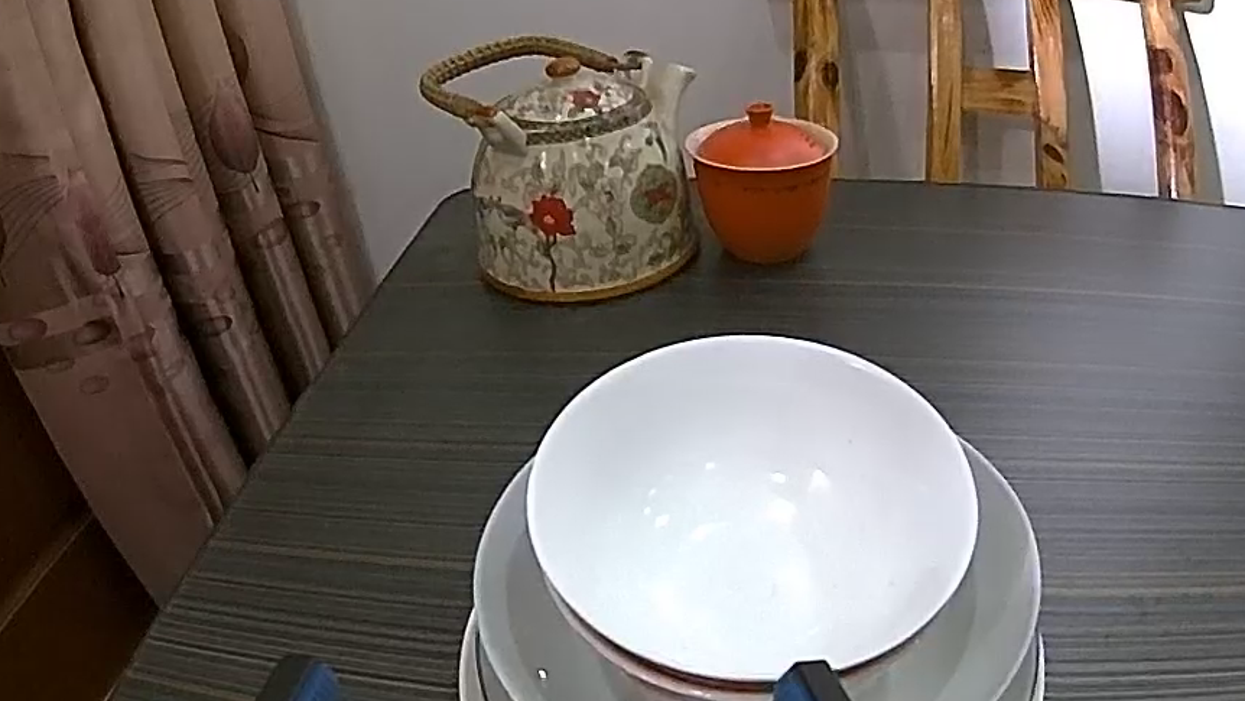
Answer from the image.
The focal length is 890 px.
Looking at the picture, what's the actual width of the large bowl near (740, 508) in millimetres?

Approximately 113 millimeters

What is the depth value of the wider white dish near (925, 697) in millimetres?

Approximately 186 millimeters

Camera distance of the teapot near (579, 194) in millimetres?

Approximately 466 millimeters

